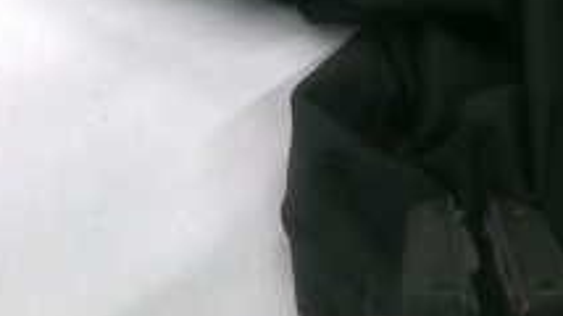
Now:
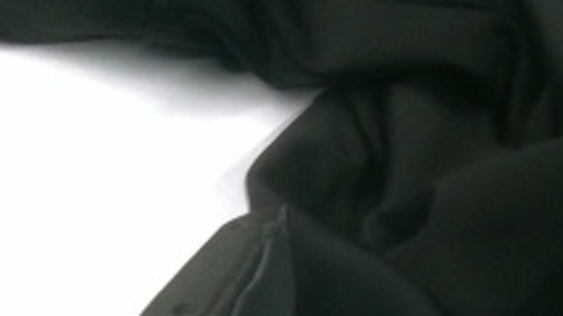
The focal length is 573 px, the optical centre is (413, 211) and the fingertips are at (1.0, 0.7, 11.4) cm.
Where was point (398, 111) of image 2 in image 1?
[430, 53]
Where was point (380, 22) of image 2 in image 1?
out of view
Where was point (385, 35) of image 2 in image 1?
out of view
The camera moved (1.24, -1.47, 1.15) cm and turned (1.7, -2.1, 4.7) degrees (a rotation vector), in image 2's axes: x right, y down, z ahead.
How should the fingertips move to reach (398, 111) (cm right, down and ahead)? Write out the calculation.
Match in image 1: (430, 53)
Lens distortion: small
Corrected for the turn = (430, 53) rotated by (-1.7, 2.1, -4.7) degrees = (439, 69)
Parallax in y = 69 - 111 = -42 px
Pixels from centre = 69 - 211 = -142 px
Depth = (focal length × move down - pixels from centre × move ahead) / parallax = (573 × (-1.47) - (-142) × 1.15) / (-42) = (-842.31 - (-163.3)) / (-42) = -679.01 / (-42) = 16.2 cm
Right of the camera = (x - centre x) × depth / focal length = (398 - 413) × 16.2 / 573 = -0.4 cm
Down from the camera = (y - centre y) × depth / focal length = (111 - 211) × 16.2 / 573 = -2.8 cm
From the fingertips = (right, down, depth) - fingertips = (-0.4, -2.8, 16.2) - (1.0, 0.7, 11.4) = (-1.4, -3.5, 4.8) cm
Between the fingers? no
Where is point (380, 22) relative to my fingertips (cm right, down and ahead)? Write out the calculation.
Match in image 1: out of view, so can't triangulate
Depth ≈ 15.7 cm
Right of the camera = (x - centre x) × depth / focal length = (380 - 413) × 15.7 / 573 = -0.9 cm
Down from the camera = (y - centre y) × depth / focal length = (22 - 211) × 15.7 / 573 = -5.2 cm
From the fingertips = (right, down, depth) - fingertips = (-0.9, -5.2, 15.7) - (1.0, 0.7, 11.4) = (-1.9, -5.9, 4.3) cm
Between the fingers? no
